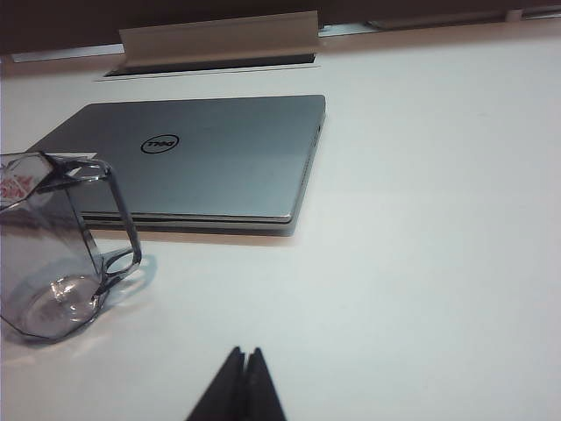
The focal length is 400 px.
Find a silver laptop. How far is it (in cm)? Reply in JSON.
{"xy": [219, 166], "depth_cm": 37.1}
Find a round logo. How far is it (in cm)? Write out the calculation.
Position in the image: (160, 144)
Edges: (141, 148), (178, 139)
Size in pixels = sqrt((178 - 141)^2 + (148 - 139)^2) = 38 px
Actual size ≈ 4.0 cm
Distance from the camera = focal length * actual size / size in pixels = 400 * 4.0 / 38 = 42.1 cm
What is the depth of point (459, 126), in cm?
41.1
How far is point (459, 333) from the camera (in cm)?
22.8
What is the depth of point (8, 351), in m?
0.257
